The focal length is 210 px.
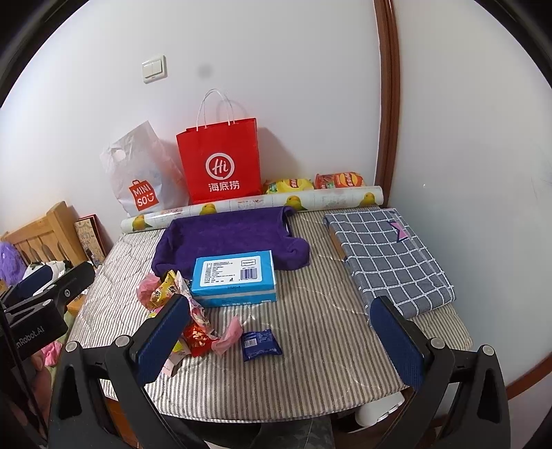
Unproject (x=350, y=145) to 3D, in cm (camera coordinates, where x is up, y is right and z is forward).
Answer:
(32.9, 25.8, 70.8)

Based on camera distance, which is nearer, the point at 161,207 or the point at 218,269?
the point at 218,269

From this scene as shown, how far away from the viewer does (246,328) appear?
1.144ft

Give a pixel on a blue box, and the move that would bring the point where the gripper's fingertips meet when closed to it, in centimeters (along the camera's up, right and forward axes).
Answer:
(234, 278), offset (-4.1, -8.3, 24.1)

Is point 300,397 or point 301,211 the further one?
point 301,211

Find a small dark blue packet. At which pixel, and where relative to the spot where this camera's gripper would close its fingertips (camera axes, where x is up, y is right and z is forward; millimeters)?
(260, 344), offset (-138, -33, 181)

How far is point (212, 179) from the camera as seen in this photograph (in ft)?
1.96

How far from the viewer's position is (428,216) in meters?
0.55

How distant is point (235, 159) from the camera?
568 millimetres

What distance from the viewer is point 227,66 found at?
0.50m

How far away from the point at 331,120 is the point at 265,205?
38.3cm

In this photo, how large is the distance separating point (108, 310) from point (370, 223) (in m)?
0.70

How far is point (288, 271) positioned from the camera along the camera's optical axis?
0.46 metres

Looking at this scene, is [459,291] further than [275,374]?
Yes

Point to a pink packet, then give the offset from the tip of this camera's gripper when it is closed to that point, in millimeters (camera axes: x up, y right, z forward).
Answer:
(227, 335), offset (-120, -83, 171)

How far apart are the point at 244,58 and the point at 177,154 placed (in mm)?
397

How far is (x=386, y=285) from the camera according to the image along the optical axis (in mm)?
379

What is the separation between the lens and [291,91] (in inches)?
22.72

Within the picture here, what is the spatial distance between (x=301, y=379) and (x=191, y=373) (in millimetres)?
178

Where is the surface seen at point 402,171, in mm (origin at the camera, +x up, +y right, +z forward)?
(229, 442, 657)
